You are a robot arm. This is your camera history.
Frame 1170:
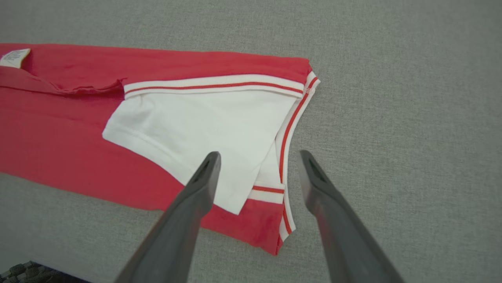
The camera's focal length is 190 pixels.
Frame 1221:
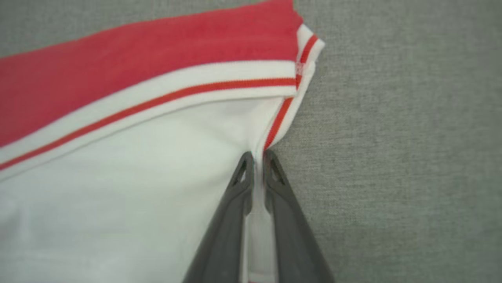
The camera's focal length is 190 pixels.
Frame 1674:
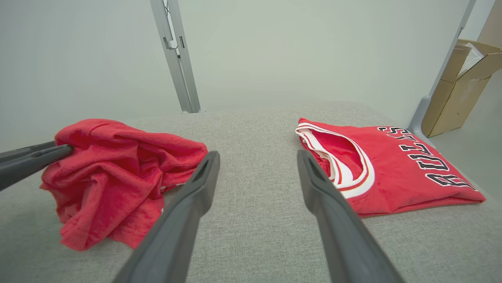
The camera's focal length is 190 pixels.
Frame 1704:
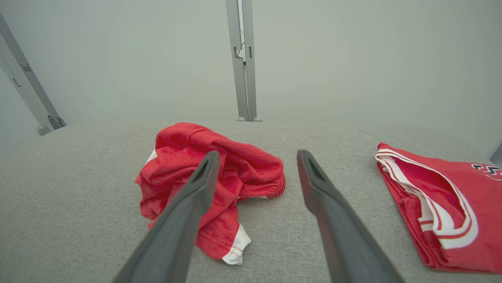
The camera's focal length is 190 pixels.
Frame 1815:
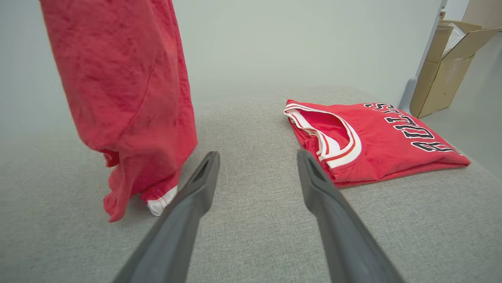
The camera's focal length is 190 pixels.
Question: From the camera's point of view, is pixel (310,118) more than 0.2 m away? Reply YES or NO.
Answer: YES

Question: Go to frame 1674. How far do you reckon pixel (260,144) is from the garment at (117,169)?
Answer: 0.212 m

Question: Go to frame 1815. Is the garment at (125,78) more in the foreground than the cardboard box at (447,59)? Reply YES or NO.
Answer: YES

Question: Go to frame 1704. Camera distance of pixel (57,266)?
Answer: 0.207 m

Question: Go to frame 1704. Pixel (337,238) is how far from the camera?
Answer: 0.063 m

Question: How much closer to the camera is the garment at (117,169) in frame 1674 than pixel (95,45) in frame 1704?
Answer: 0.549 m

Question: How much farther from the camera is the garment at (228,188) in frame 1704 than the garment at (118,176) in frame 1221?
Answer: 0.121 m

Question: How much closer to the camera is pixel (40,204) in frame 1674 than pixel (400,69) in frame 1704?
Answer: 0.351 m

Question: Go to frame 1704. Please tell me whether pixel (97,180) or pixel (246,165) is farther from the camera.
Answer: pixel (97,180)

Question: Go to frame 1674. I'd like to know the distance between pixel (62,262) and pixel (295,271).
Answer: 0.244 m

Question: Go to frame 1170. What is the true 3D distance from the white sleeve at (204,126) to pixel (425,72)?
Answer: 0.246 m

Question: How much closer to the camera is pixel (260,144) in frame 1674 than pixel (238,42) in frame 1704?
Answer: 0.310 m

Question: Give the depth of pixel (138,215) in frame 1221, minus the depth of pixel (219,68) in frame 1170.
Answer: -0.090 m

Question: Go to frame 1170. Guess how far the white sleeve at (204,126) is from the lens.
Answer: 0.175 m

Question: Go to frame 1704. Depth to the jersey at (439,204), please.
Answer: 0.217 m

